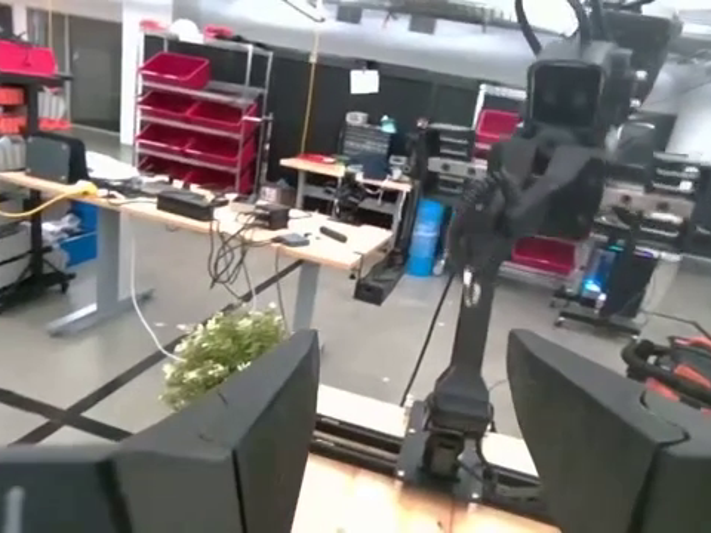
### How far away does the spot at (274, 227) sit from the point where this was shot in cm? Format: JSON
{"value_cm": 219}

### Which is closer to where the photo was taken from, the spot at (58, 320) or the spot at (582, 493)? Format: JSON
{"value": "spot at (582, 493)"}

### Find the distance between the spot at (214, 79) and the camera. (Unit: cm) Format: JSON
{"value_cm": 495}

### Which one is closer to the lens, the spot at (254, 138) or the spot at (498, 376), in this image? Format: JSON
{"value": "spot at (498, 376)"}

